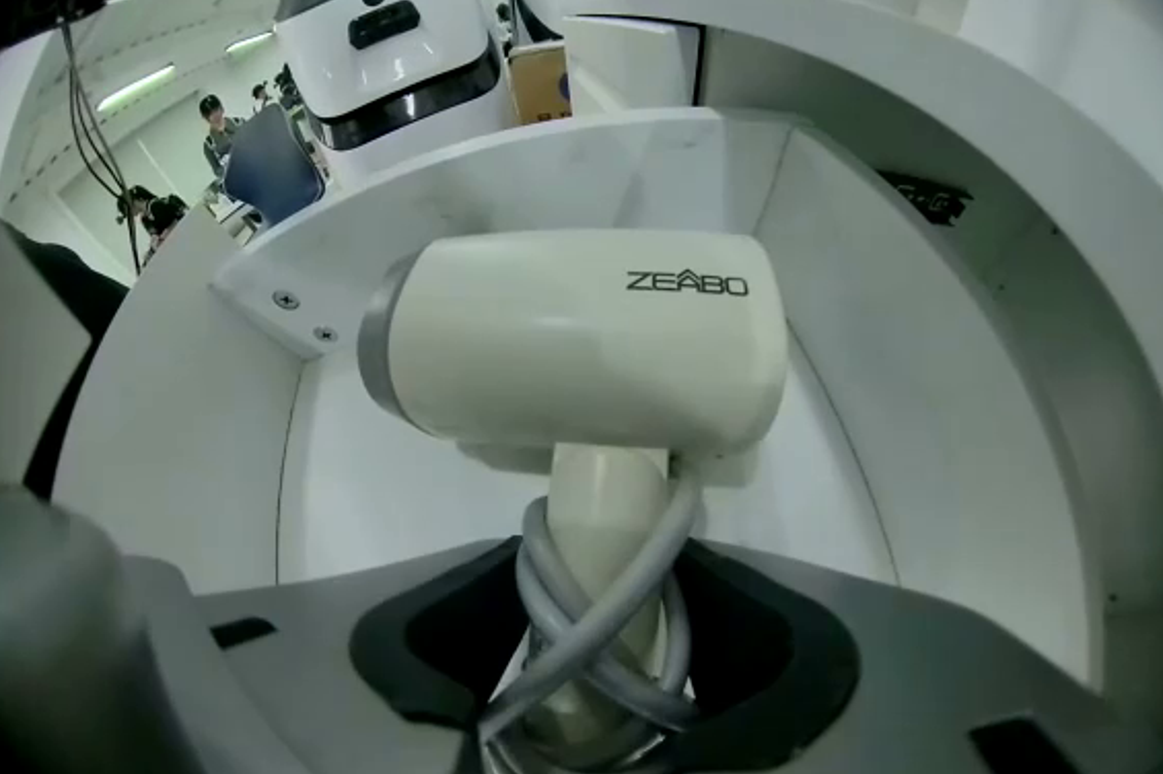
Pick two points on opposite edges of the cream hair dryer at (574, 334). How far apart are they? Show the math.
Real size ≈ 6.6 cm
Edges: (567, 443), (581, 232)
Size in pixels = sqrt((581 - 567)^2 + (443 - 232)^2) = 211 px
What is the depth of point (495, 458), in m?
0.126
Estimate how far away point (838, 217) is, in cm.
8.9
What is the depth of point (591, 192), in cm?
11.7
